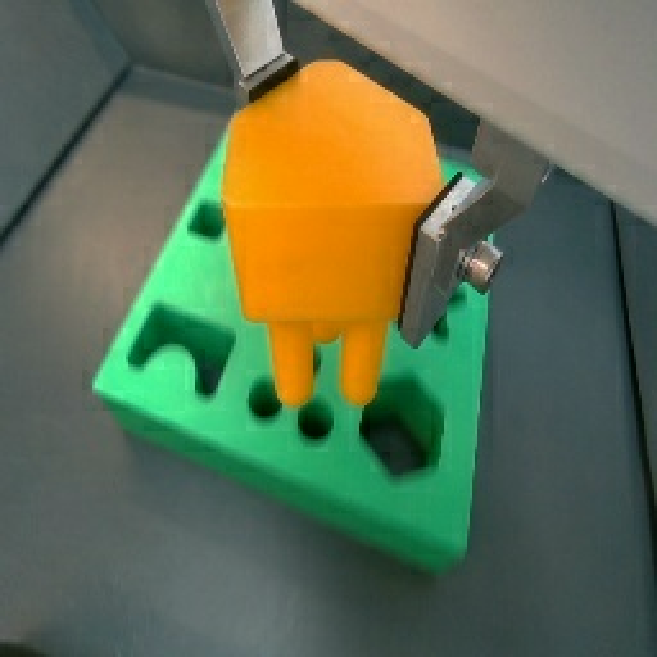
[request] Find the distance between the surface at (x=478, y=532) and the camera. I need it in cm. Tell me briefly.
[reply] Depth: 26.3 centimeters.
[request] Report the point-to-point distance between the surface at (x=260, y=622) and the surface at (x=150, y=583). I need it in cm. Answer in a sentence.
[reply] I'd say 7.0 centimeters.
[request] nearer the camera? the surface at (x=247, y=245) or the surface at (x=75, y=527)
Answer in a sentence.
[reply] That's the surface at (x=247, y=245).
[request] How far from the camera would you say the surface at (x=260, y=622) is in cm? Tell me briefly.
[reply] Approximately 23.7 centimeters.
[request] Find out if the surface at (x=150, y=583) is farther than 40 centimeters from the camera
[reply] no
